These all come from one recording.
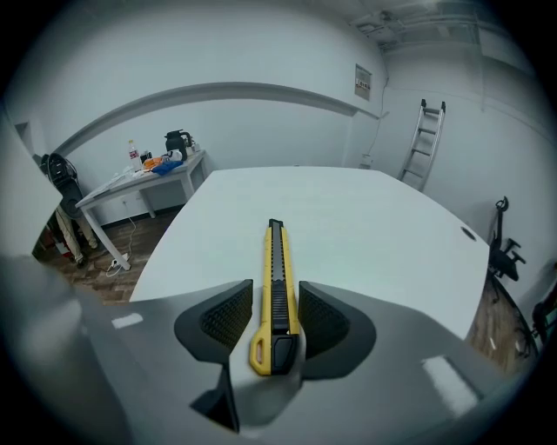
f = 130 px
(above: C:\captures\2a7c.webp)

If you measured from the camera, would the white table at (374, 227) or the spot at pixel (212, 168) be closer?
That's the white table at (374, 227).
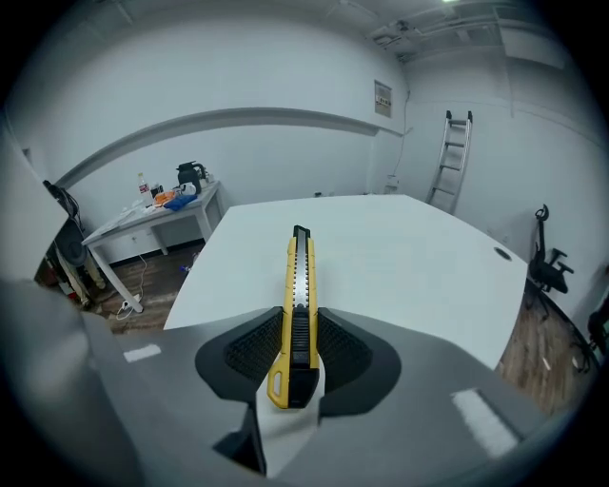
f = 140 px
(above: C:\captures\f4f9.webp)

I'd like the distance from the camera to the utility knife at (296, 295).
Around 11.4 cm.
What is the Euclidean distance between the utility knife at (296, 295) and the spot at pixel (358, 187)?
It's about 238.4 cm.
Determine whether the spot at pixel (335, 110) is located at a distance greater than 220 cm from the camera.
no
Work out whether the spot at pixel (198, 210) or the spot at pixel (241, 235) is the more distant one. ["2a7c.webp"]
That's the spot at pixel (198, 210).
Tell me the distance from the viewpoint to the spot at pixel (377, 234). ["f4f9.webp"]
Somewhere near 29.2 cm.
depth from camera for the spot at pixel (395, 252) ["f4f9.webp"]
The camera is 23.6 cm from the spot at pixel (395, 252).
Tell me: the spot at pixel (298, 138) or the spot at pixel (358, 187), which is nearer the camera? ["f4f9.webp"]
The spot at pixel (298, 138) is nearer the lens.
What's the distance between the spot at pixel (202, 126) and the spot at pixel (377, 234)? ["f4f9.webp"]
Around 190.5 cm.
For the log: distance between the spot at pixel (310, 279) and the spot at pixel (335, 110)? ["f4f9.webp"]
Straight line: 211.9 cm.
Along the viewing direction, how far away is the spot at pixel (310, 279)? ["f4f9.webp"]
The spot at pixel (310, 279) sits about 12.2 cm away.
